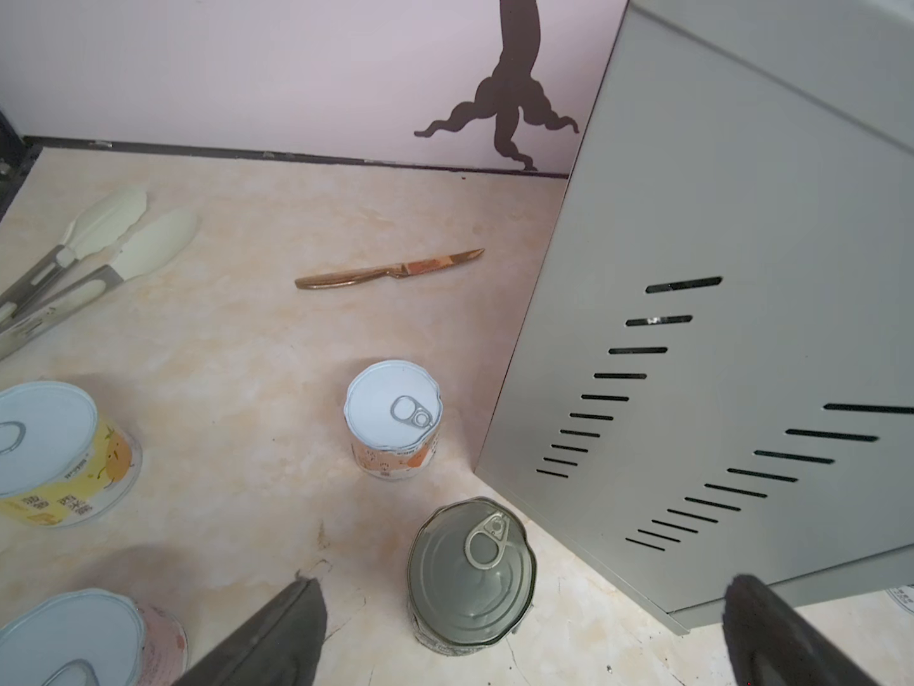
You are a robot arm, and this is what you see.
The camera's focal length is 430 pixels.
Determine whether the pink can at (x=70, y=673) is positioned to the right of the gripper in the frame.
Answer:
nope
Determine whether the knife is positioned to the right of the gripper in the frame.
Answer:
nope
Determine whether the dark can at (x=471, y=579) is positioned to the right of the gripper in the frame.
Answer:
nope
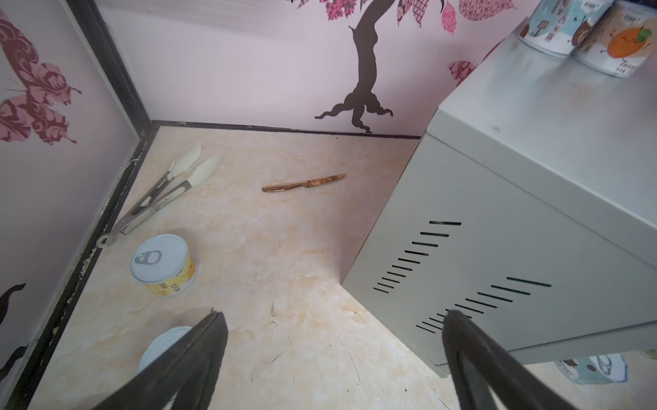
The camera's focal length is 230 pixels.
Determine whether the yellow can at (x=163, y=264) is positioned to the right of the gripper in the frame.
Answer:
nope
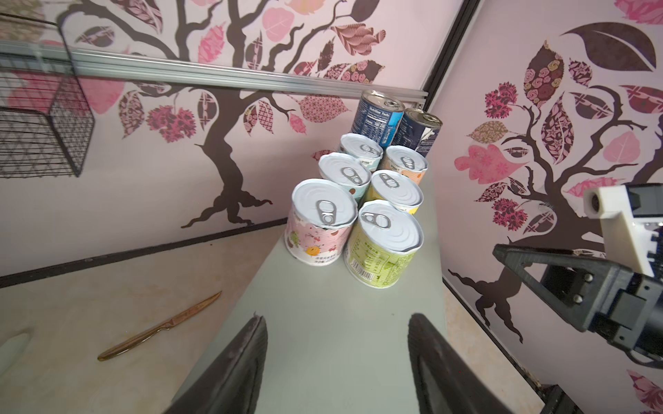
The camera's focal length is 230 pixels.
Determine whether the pink can at (x=321, y=222) is positioned to the right of the gripper in the frame.
Answer:
nope
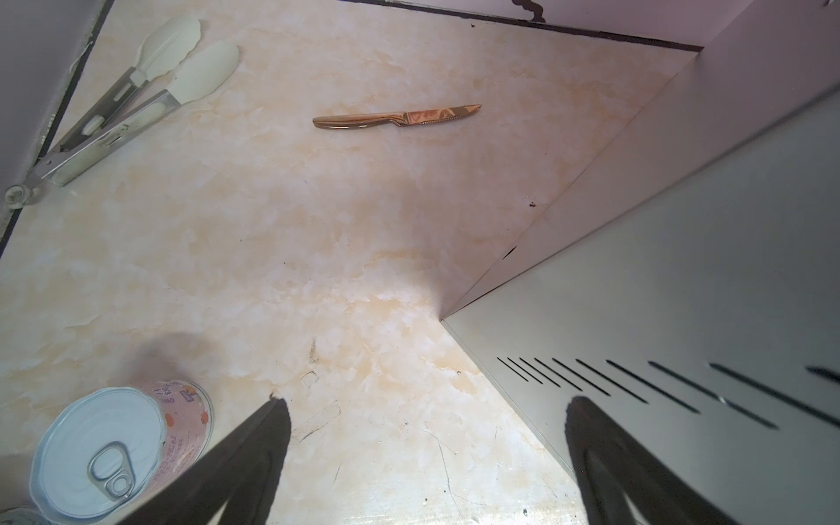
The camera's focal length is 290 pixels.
Determine whether the pink-labelled can is positioned to the right of the gripper in the frame.
Answer:
nope
